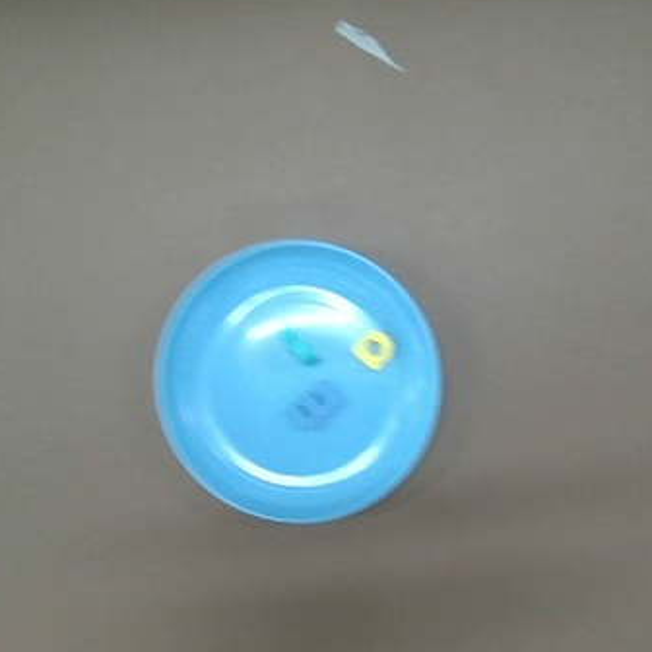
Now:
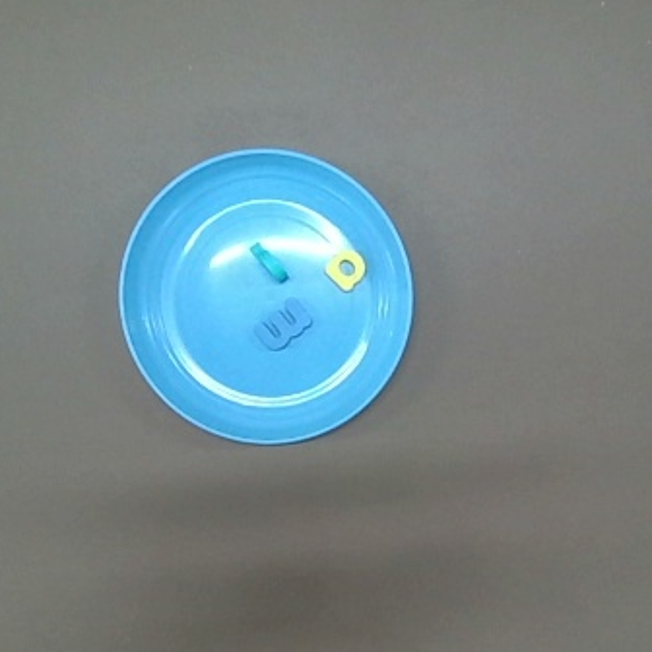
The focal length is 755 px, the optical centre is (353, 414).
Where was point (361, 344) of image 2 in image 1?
[393, 421]
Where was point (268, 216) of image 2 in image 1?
[296, 302]
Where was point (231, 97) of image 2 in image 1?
[257, 192]
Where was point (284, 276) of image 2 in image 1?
[313, 359]
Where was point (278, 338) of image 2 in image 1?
[310, 419]
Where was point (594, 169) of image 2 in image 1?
[614, 238]
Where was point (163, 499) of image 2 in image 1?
[206, 579]
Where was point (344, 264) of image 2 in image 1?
[371, 345]
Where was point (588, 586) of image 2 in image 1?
out of view
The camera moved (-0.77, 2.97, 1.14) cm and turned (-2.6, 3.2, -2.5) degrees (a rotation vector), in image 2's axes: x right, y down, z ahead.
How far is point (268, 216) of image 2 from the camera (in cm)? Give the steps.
Match in image 1: (296, 302)
Lens distortion: small
With the camera's turn undone = (296, 302) rotated by (2.6, -3.2, 2.5) degrees = (259, 263)
Shift in y = 263 - 216 = 47 px
Pixels from centre = 263 - 414 = -151 px
Depth = (focal length * move down - pixels from centre * move ahead) / shift = (755 * 2.97 - (-151) * 1.14) / 47 = (2242.35 - (-172.14)) / 47 = 2414.49 / 47 = 51.4 cm
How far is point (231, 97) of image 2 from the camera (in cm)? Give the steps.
Match in image 1: (257, 192)
Lens distortion: small
With the camera's turn undone = (257, 192) rotated by (2.6, -3.2, 2.5) degrees = (223, 147)
Shift in y = 147 - 97 = 50 px
Pixels from centre = 147 - 414 = -267 px
Depth = (focal length * move down - pixels from centre * move ahead) / shift = (755 * 2.97 - (-267) * 1.14) / 50 = (2242.35 - (-304.38)) / 50 = 2546.73 / 50 = 50.9 cm
